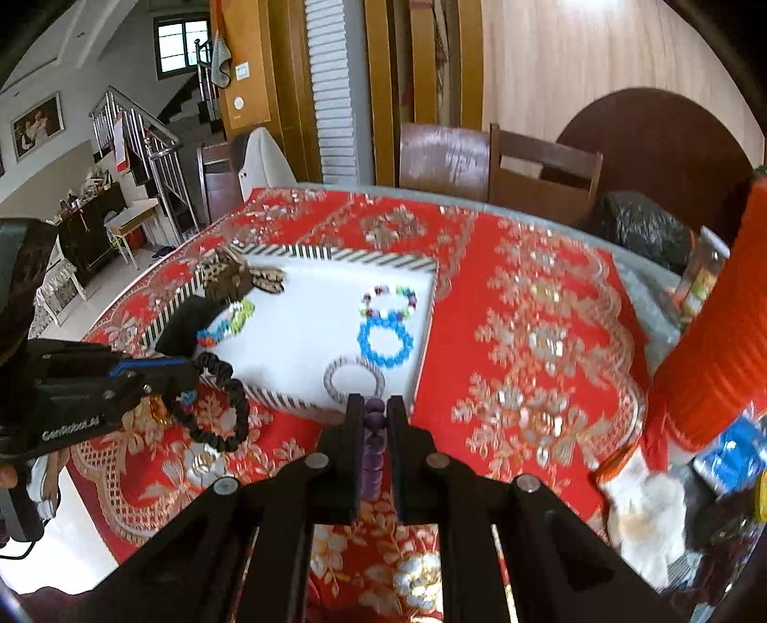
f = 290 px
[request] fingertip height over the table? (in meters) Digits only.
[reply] 0.117
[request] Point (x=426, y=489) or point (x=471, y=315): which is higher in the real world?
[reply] point (x=426, y=489)
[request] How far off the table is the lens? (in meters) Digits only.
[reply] 0.235
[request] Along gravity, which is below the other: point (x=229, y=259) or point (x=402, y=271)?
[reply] point (x=402, y=271)
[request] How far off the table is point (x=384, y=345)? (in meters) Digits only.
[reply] 0.000
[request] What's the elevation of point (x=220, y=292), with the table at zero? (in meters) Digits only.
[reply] 0.037
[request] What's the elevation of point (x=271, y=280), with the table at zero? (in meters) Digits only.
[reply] 0.016
